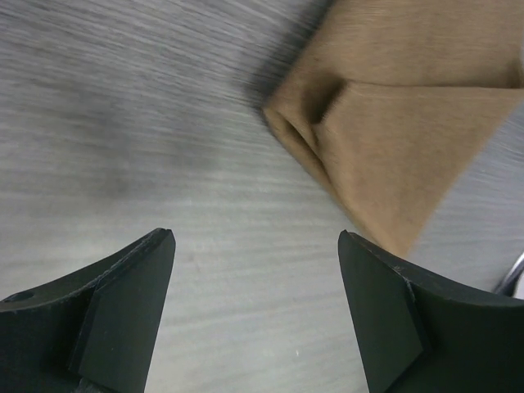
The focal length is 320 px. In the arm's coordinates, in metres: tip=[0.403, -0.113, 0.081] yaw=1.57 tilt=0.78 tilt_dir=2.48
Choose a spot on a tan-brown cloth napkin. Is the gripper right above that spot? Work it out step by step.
Tan-brown cloth napkin: pixel (401, 86)
Spot straight below the gripper: (207, 205)
Offset right in the picture ≈ 0.160 m
Offset up in the picture ≈ 0.073 m
Picture right, in the arm's axes = (cos(yaw), sin(yaw)) = (cos(1.57), sin(1.57)) = (0.001, 1.000)
Picture up, in the arm's axes = (-sin(yaw), cos(yaw)) = (-1.000, 0.001)
Move = offset right * picture right + offset up * picture up = 0.160 * (0.001, 1.000) + 0.073 * (-1.000, 0.001) = (-0.073, 0.160) m
Goal = tip + move = (0.403, -0.113) + (-0.073, 0.160) = (0.330, 0.047) m
Distance to move = sqrt((-0.073)^2 + 0.160^2) = 0.176 m
Lined up (within 0.02 m)? 0.176 >= 0.02, so no
